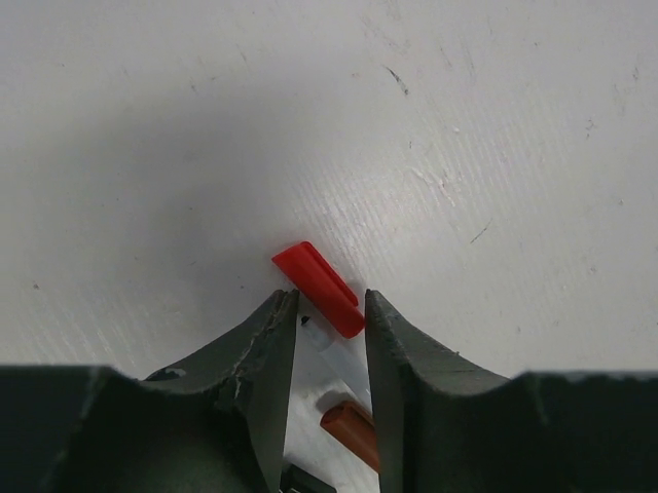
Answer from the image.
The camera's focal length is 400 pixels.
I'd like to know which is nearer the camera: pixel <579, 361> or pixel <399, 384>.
Pixel <399, 384>.
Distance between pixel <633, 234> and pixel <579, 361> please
About 6 cm, straight-line.
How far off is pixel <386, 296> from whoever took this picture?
Estimated at 16 cm.
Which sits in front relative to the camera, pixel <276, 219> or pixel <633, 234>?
Pixel <276, 219> is closer.
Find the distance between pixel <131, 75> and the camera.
Its depth is about 13 cm.
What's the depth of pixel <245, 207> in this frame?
Roughly 14 cm from the viewpoint.
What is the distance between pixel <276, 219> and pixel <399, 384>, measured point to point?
About 9 cm, straight-line.
